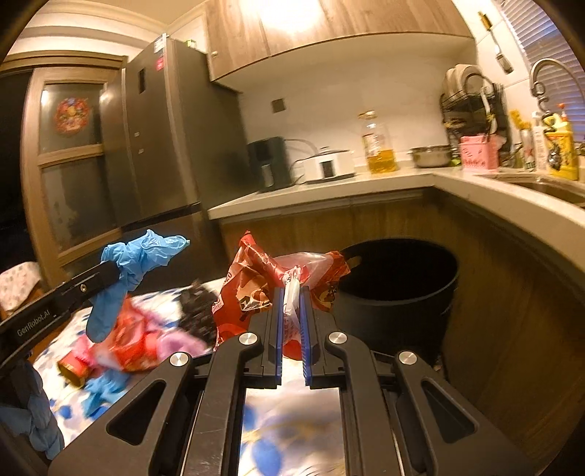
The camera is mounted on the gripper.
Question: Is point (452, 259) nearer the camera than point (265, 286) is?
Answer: no

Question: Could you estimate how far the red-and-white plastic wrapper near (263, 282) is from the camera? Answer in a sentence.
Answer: The red-and-white plastic wrapper near (263, 282) appears at a camera distance of 137 millimetres.

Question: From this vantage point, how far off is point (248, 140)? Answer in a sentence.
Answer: The image puts point (248, 140) at a depth of 1417 millimetres.

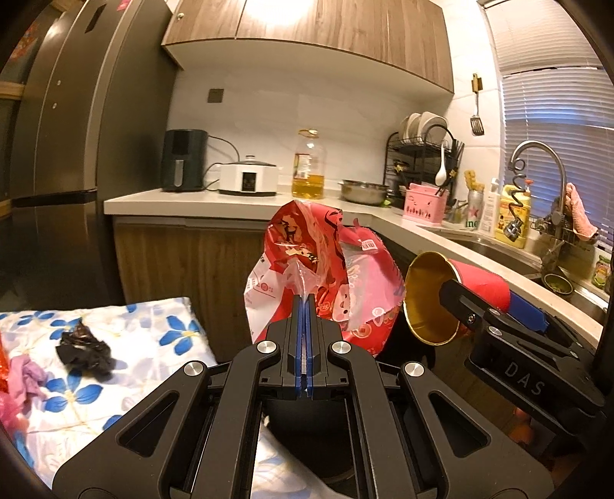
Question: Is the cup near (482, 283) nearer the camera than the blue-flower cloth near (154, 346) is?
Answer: yes

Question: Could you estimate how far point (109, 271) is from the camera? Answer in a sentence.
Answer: Point (109, 271) appears at a camera distance of 658 millimetres.

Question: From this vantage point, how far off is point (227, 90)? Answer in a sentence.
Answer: The image puts point (227, 90) at a depth of 1053 millimetres.

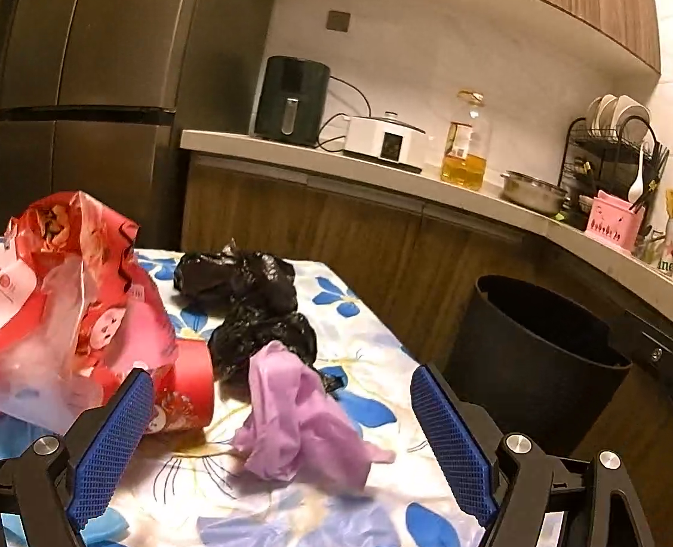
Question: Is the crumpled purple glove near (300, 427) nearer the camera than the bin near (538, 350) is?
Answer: yes

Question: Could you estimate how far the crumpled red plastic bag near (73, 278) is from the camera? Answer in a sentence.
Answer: The crumpled red plastic bag near (73, 278) appears at a camera distance of 117 millimetres.

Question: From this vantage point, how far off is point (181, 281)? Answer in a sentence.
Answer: The image puts point (181, 281) at a depth of 309 millimetres.

